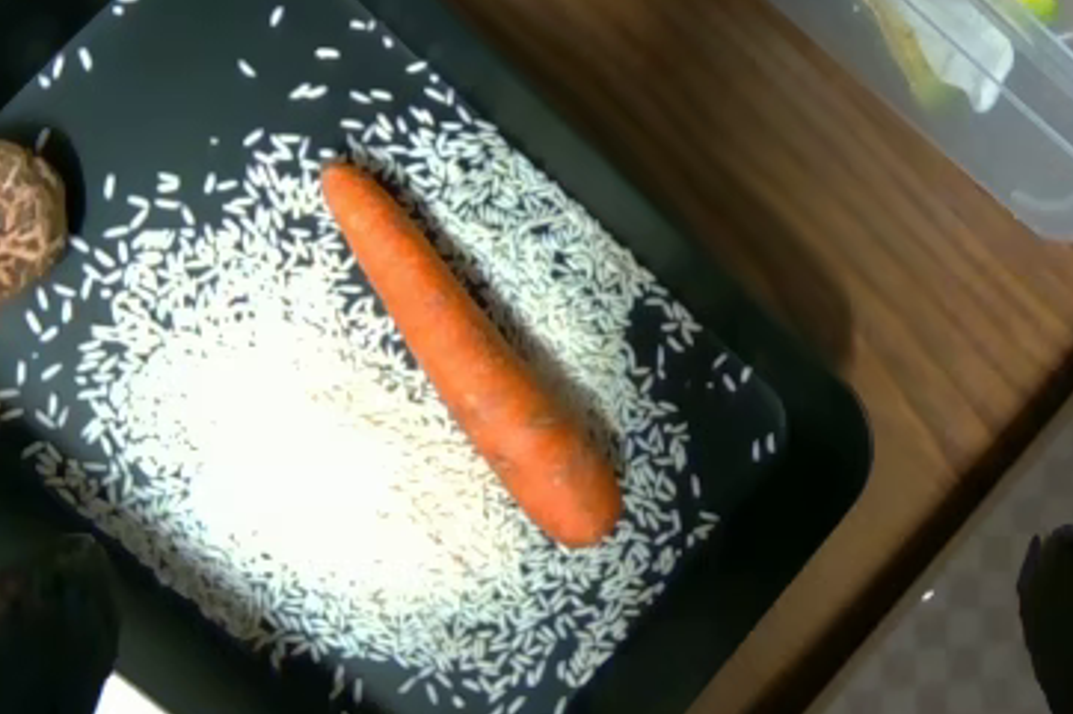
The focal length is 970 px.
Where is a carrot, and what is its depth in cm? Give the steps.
Location: (529, 436)
Edge pixels: (326, 165), (603, 535)
Span in pixels = sqrt((603 - 326)**2 + (535 - 165)**2) = 462 px
Real span ~ 13.6 cm
Depth = focal length * real span / span in pixels = 970 * 13.6 / 462 = 28.6 cm
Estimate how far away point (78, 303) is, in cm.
28.0
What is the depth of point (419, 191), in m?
0.299
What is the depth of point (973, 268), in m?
0.341
